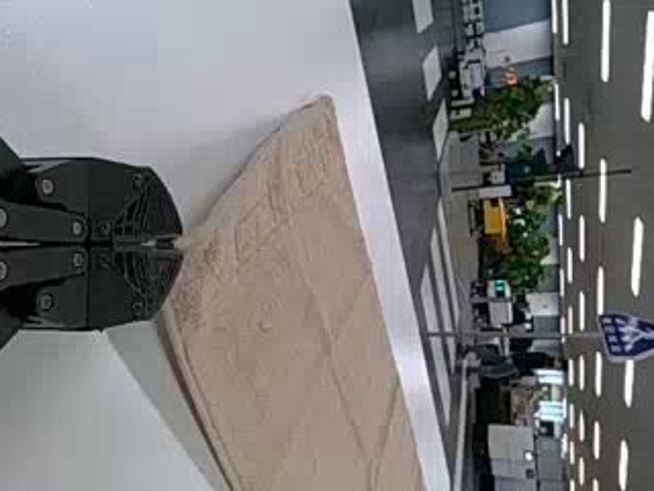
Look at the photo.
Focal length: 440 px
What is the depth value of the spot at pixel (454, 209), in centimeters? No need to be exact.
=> 781
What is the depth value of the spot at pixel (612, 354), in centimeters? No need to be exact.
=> 292
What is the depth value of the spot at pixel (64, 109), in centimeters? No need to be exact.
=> 24
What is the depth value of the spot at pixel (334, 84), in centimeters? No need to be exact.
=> 53
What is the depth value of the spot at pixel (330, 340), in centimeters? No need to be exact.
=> 45
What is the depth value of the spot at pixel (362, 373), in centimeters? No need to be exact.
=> 52
